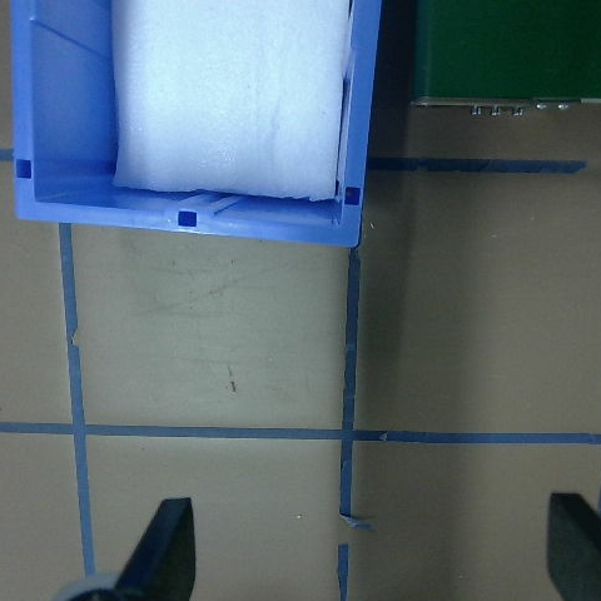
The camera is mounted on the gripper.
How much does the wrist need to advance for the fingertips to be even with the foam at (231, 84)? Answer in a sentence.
For the fingertips to be even with the foam at (231, 84), the arm must advance 0.282 m.
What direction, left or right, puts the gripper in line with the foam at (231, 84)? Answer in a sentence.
Relative to my fingers, the foam at (231, 84) is on my left.
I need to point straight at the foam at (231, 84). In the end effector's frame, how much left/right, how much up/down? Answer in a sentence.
The in-plane displacement from the gripper axis to the foam at (231, 84) amounts to 0.080 m to the left and 0.185 m up.
